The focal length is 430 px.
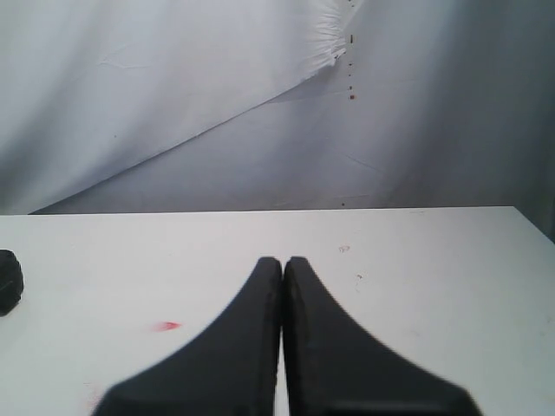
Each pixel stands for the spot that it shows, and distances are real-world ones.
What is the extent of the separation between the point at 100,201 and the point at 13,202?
214 millimetres

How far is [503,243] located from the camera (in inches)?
23.32

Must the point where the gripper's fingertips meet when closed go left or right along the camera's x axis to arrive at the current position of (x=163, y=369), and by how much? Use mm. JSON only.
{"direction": "left", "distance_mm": 18}

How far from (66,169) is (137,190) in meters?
0.167

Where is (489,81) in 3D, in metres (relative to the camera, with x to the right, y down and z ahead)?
(0.444, -0.229, 0.901)

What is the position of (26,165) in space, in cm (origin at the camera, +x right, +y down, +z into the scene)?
(-58.9, -5.8, 101.7)

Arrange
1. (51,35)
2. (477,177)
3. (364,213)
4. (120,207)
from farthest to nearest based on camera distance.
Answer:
(120,207) → (477,177) → (51,35) → (364,213)

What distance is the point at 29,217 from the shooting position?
0.750m

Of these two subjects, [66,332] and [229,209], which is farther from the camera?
[229,209]

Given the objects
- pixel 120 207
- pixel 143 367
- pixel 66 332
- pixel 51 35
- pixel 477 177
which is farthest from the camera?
pixel 120 207

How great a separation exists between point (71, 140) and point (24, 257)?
0.436m

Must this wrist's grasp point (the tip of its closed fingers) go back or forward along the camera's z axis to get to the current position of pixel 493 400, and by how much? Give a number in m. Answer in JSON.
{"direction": "forward", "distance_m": 0.235}

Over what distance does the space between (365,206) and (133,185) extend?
1.864 ft

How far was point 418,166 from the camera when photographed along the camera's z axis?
3.258 ft

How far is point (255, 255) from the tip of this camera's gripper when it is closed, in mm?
476

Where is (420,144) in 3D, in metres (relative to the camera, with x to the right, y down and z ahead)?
(0.324, -0.104, 0.970)

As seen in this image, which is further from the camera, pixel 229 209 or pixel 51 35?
pixel 229 209

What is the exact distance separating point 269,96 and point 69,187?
53.0cm

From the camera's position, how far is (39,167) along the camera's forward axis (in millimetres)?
1019

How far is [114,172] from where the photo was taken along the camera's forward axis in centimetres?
101.8

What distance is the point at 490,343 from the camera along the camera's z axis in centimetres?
41.7

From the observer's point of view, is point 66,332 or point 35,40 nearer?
point 66,332

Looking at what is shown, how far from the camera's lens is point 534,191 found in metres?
0.995

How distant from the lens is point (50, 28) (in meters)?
0.875

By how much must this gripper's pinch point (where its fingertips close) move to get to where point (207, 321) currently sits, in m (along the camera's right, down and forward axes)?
(-0.076, 0.109, 0.343)

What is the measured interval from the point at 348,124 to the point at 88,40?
0.573 meters

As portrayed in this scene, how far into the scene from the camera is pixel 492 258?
558 mm
